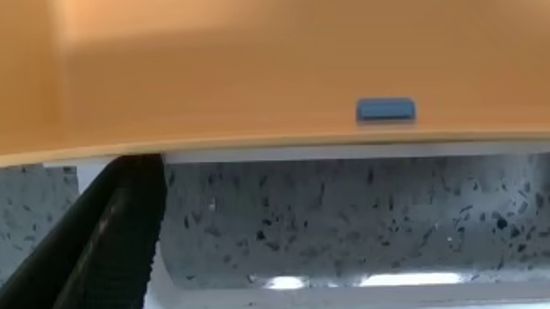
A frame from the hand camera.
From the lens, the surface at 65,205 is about 18 centimetres away.
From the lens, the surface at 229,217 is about 18 centimetres away.
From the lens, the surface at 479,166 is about 17 centimetres away.
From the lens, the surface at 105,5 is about 17 centimetres away.
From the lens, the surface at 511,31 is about 15 centimetres away.
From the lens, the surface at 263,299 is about 15 centimetres away.
